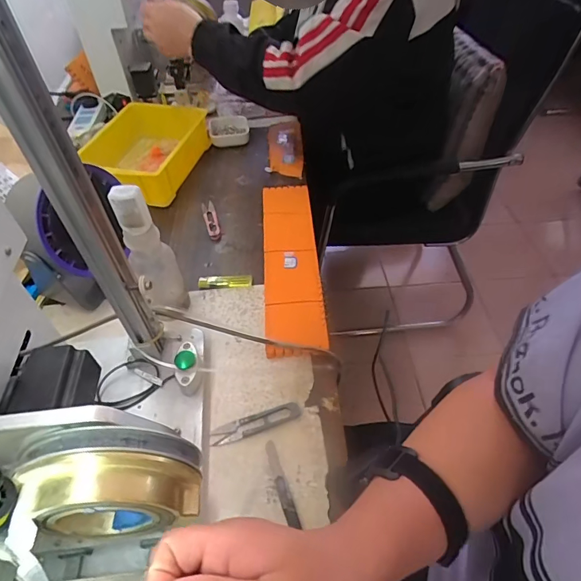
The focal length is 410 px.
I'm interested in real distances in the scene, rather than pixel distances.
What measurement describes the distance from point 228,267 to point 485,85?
2.065 ft

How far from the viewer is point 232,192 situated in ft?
2.440

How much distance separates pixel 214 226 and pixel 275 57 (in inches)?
10.94

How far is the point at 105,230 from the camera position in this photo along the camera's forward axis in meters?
0.369

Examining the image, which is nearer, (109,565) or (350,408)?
(109,565)

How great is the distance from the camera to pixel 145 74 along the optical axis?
0.819 metres

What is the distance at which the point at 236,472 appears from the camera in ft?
1.428

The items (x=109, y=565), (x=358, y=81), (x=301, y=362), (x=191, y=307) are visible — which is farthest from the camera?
(x=358, y=81)

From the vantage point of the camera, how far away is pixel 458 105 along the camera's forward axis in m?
0.850

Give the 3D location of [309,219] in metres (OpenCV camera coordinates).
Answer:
(0.030, -0.115, 0.670)

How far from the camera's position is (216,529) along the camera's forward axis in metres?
0.256

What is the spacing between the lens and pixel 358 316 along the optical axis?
4.420ft

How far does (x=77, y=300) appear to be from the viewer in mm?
559

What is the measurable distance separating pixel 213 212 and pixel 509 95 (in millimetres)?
702

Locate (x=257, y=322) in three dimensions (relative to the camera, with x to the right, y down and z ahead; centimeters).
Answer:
(-4.5, 4.4, 55.9)

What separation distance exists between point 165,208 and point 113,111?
288 mm

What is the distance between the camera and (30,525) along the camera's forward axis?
24.9 cm

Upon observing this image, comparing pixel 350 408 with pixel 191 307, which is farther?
pixel 350 408

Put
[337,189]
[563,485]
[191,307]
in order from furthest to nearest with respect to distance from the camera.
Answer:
[337,189] → [191,307] → [563,485]

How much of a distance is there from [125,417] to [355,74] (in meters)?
0.625

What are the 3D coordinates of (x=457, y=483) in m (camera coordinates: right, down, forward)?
(0.143, 0.166, 0.353)

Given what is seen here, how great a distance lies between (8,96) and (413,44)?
0.631 m

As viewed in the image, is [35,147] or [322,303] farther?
[322,303]
